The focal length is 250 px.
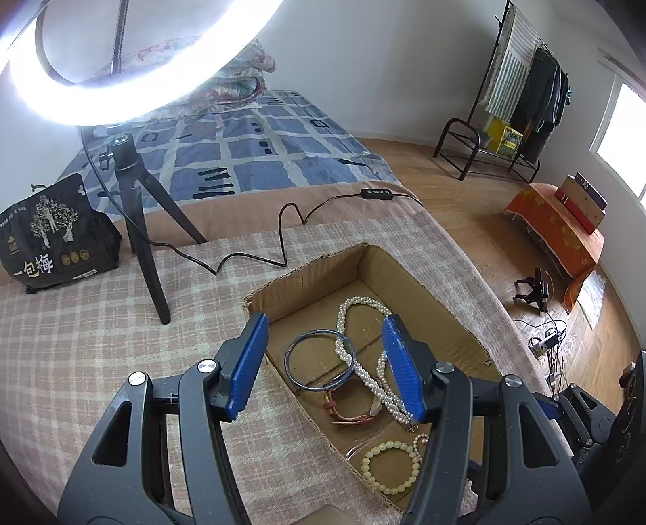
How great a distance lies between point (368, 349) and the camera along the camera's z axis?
257 millimetres

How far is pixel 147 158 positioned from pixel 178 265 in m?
0.415

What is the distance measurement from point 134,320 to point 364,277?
0.294m

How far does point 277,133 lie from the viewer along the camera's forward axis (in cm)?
67.1

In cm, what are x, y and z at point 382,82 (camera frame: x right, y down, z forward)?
(39.0, -113.6, 132.4)

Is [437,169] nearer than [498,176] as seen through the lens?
Yes

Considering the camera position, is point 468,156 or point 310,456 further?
point 468,156

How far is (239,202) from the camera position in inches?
15.41

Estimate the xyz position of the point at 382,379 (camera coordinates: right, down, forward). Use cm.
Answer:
(6.1, 13.0, 23.3)

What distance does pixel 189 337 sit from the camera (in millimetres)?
231

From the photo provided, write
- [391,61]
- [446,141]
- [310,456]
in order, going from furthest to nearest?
[446,141], [391,61], [310,456]

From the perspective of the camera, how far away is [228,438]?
0.561 ft

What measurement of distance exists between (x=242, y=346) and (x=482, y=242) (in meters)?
1.255

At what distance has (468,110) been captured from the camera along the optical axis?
164.1 cm

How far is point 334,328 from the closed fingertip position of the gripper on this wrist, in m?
0.146

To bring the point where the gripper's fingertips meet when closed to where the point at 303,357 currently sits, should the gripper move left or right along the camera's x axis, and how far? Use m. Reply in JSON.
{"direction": "left", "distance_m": 0.021}

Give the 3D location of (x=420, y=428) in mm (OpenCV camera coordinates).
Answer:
(99, 177, 195)

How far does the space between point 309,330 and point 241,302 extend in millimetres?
84

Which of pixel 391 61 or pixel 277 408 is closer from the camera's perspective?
pixel 277 408

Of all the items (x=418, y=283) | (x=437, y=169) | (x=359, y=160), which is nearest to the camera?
(x=418, y=283)

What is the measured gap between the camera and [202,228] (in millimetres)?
340

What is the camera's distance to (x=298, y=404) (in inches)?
6.25

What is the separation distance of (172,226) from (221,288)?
148 mm

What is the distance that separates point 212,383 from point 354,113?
1.721 m

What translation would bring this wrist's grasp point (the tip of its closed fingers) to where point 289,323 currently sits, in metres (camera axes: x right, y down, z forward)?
(-0.038, 0.040, 0.134)

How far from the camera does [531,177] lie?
2.063 m

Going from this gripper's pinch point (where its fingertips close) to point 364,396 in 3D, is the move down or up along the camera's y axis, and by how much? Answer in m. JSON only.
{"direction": "down", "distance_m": 0.107}
